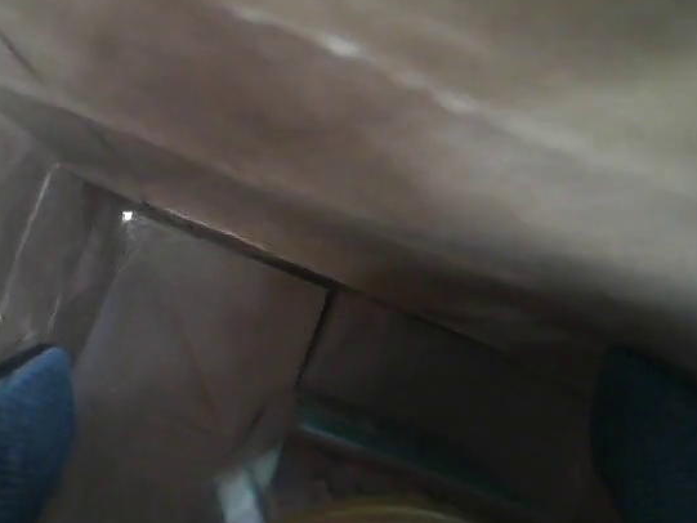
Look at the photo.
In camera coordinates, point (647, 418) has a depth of 9.1 centimeters.
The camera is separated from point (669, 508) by 7.8 centimeters.
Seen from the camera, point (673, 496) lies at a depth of 7.8 centimeters.
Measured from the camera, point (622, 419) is 9.3 centimeters away.
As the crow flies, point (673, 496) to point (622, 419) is 1.7 centimeters.
